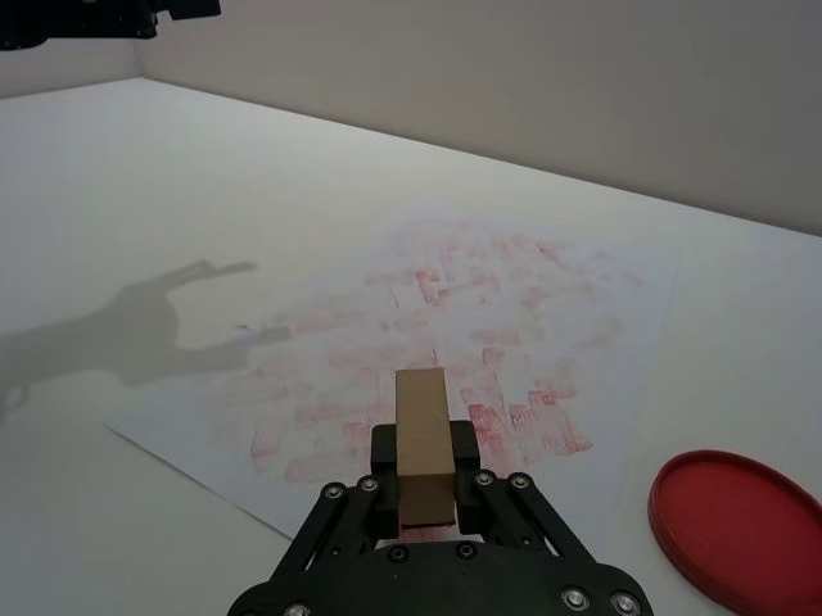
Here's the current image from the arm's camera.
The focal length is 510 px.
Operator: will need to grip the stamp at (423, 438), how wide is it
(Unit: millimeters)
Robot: roughly 17 mm
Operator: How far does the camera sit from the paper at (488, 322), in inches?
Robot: The camera is 11.4 in from the paper at (488, 322).
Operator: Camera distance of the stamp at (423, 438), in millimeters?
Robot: That's 158 mm.
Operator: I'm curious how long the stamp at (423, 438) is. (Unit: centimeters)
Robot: around 5.0 cm
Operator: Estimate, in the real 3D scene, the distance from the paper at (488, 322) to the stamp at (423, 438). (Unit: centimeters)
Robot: roughly 14.0 cm
